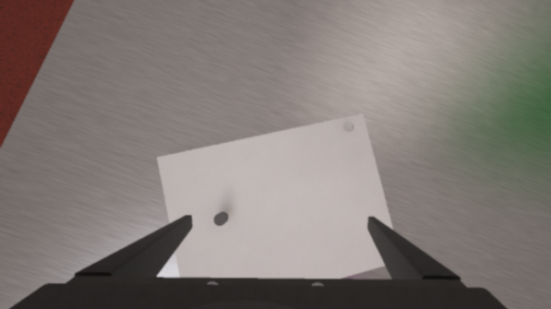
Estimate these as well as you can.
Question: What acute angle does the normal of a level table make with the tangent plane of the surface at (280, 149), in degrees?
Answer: 90°

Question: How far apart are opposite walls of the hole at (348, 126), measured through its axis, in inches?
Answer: 0.4 inches

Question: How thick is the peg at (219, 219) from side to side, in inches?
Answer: 0.5 inches

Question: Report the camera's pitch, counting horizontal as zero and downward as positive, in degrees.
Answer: 84°

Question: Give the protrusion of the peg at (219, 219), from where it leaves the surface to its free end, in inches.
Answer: 0.5 inches

